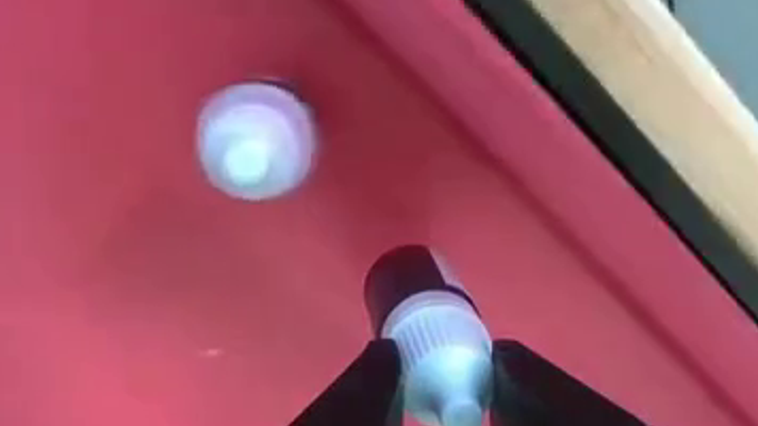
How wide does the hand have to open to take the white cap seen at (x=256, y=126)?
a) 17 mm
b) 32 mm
a) 17 mm

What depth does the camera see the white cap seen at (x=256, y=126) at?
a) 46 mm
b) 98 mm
b) 98 mm

